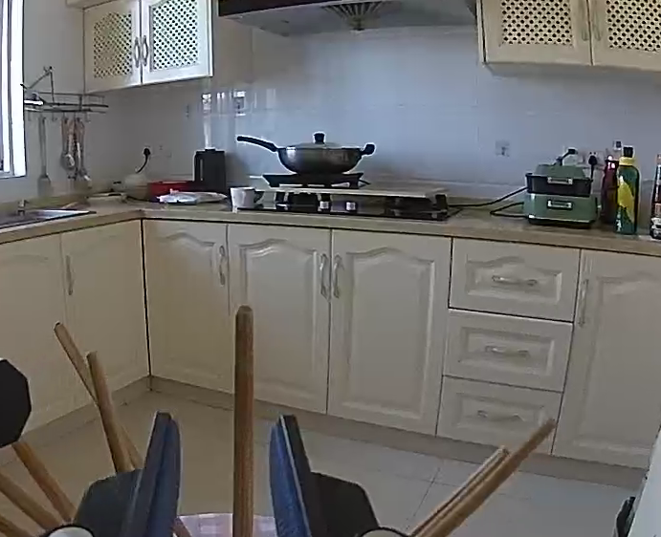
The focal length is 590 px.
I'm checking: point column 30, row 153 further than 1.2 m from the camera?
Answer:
Yes.
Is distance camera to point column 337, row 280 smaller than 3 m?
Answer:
Yes.
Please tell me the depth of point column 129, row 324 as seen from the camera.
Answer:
Around 2.21 m.
